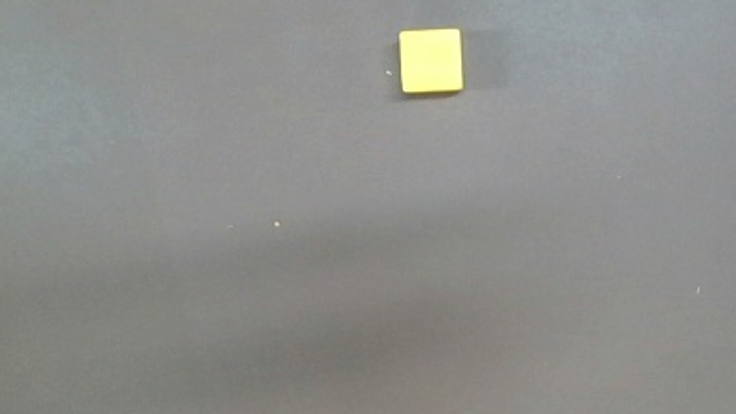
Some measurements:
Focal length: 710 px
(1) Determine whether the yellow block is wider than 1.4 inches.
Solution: yes
